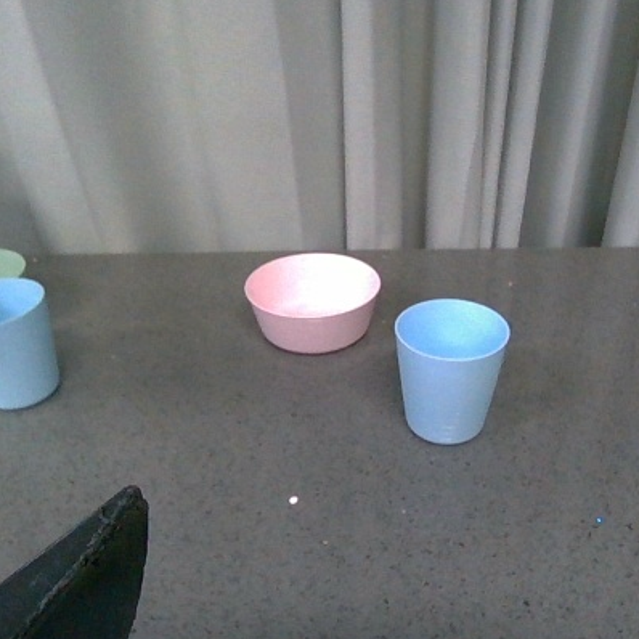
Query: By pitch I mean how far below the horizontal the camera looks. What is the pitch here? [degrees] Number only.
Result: 30
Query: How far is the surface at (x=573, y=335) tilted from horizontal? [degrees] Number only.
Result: 0
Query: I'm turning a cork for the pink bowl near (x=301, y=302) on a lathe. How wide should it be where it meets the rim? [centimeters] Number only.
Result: 11.8
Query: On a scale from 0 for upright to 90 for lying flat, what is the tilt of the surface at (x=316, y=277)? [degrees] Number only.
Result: 34
